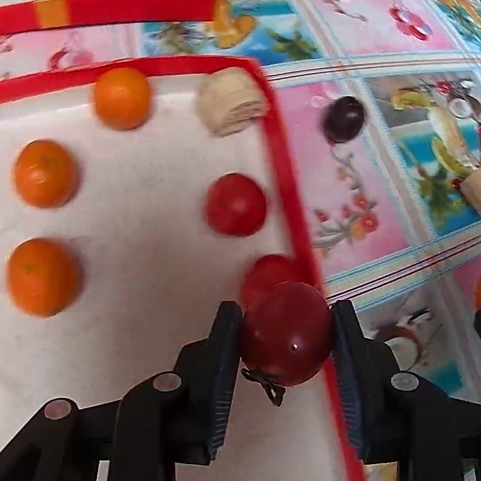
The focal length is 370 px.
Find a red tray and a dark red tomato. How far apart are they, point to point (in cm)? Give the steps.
Red tray: at (180, 3), depth ≈ 23.1 cm
Dark red tomato: at (234, 199), depth ≈ 17.3 cm
Offset in the image plane ≈ 15.5 cm
Depth offset = 23.1 - 17.3 = 5.8 cm
Total distance = √(offset in the image plane² + depth offset²) = √(15.5² + 5.8²) = 16.5 cm
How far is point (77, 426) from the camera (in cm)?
6.2
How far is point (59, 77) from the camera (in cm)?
17.5
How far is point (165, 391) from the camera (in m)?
0.074
